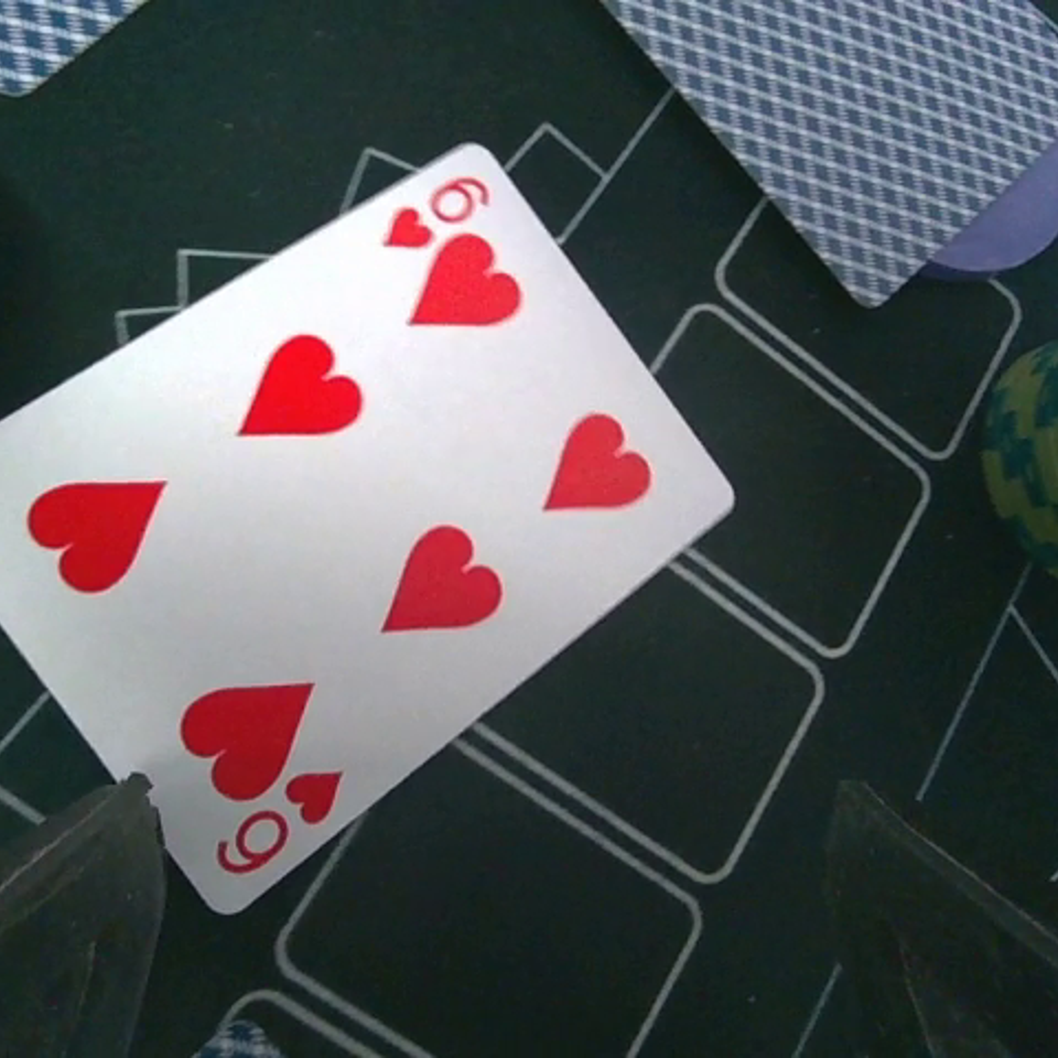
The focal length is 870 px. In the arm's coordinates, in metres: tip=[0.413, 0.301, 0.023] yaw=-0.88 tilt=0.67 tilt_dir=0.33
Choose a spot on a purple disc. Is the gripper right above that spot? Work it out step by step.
Purple disc: at (1021, 210)
Spot straight below the gripper: (472, 816)
Offset right in the image ≈ 0.087 m
Offset up in the image ≈ 0.089 m
Image right, in the arm's axes = (cos(yaw), sin(yaw)) = (cos(-0.88), sin(-0.88)) = (0.637, -0.771)
Image up, in the arm's axes = (-sin(yaw), cos(yaw)) = (0.771, 0.637)
Move = offset right · image right + offset up · image up = 0.087 · (0.637, -0.771) + 0.089 · (0.771, 0.637) = (0.124, -0.010) m
Goal = tip + move = (0.413, 0.301) + (0.124, -0.010) = (0.537, 0.291) m
Distance to move = √(0.124² + (-0.010)²) = 0.124 m
Lined up (within 0.02 m)? 0.124 ≥ 0.02, so no
